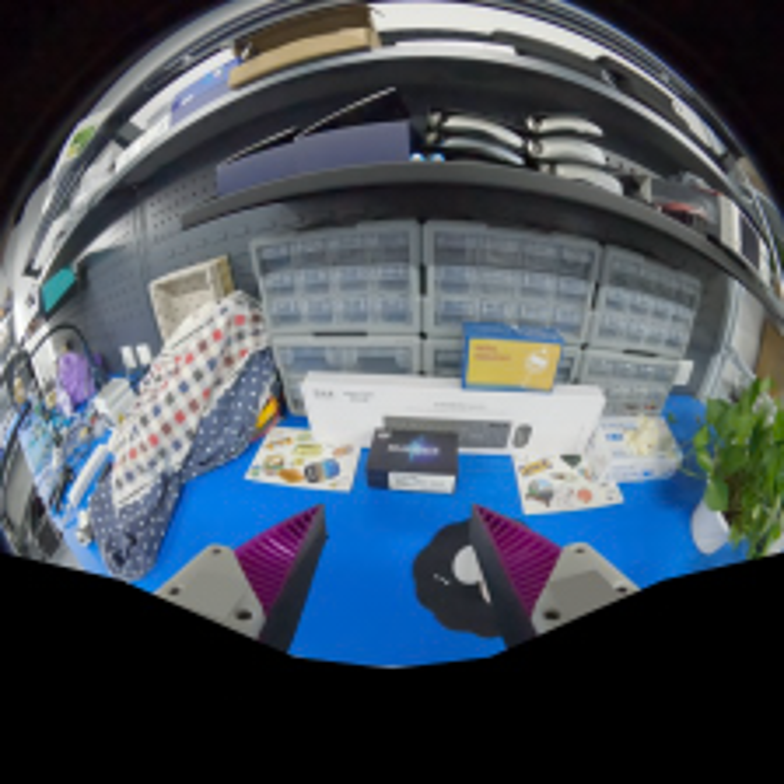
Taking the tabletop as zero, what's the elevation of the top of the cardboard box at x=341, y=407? It reaches 14.2 cm.
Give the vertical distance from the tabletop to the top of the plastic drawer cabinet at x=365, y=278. Its top is 38.1 cm up.
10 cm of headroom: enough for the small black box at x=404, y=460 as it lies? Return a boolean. True
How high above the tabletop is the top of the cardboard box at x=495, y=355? Its top is 23.8 cm up.
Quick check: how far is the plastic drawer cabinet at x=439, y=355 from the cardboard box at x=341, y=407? Approximately 19.3 cm.
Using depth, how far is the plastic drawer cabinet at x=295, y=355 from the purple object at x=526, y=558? Around 54.1 cm.
